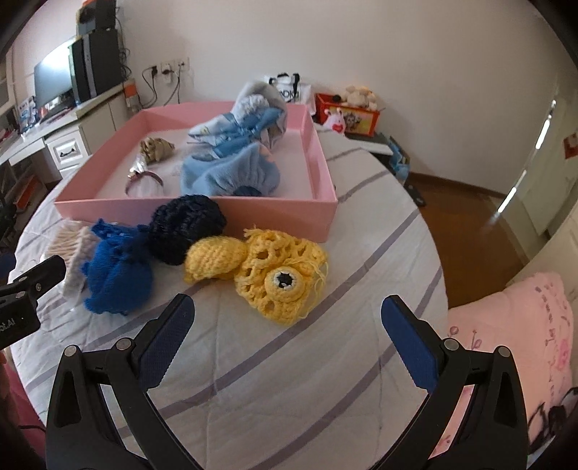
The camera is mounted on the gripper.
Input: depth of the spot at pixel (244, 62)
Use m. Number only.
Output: 0.973
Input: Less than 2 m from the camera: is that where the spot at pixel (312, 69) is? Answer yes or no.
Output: Yes.
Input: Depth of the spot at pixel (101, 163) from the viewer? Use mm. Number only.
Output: 221
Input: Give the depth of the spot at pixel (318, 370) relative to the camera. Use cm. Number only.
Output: 12.5
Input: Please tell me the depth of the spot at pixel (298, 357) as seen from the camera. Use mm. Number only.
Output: 131
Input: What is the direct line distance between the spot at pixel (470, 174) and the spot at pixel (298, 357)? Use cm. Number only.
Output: 250.8
